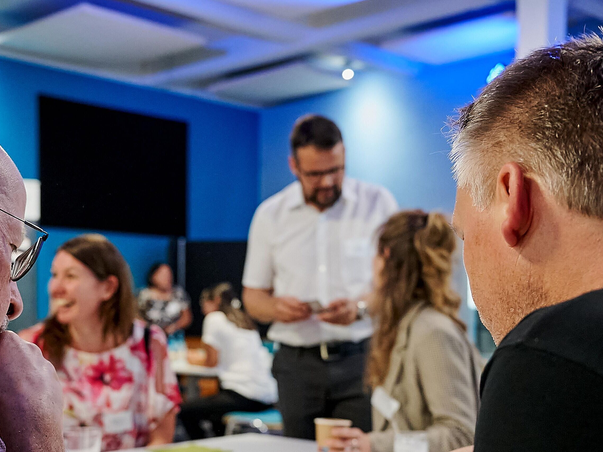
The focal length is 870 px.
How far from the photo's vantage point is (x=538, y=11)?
6.11 meters

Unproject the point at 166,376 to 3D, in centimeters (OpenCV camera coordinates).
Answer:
(-50, 56, 318)

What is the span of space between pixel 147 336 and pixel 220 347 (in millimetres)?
2626

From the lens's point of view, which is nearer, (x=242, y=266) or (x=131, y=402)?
(x=131, y=402)

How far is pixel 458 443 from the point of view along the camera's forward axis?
237 cm

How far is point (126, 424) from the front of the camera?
9.62 feet

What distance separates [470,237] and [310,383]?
276cm

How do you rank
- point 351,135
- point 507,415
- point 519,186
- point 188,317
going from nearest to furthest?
point 507,415 < point 519,186 < point 188,317 < point 351,135

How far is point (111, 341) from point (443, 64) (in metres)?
5.92

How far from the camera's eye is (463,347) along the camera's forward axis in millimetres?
2573

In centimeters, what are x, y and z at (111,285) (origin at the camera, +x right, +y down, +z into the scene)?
(-69, 22, 311)

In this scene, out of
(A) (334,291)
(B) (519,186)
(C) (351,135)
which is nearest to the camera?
(B) (519,186)

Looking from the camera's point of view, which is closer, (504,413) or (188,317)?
(504,413)

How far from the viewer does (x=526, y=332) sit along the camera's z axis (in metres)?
0.80

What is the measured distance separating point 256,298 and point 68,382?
4.19 feet

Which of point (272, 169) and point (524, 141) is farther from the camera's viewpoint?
point (272, 169)

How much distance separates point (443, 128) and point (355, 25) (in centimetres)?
603

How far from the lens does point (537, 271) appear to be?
96 cm

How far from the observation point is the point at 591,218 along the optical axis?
0.93 metres

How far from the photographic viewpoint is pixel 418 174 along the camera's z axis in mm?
8242

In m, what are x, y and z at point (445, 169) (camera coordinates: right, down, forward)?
(1.21, -0.47, 7.73)

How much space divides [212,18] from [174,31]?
0.36 meters

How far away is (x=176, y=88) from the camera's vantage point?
348 inches
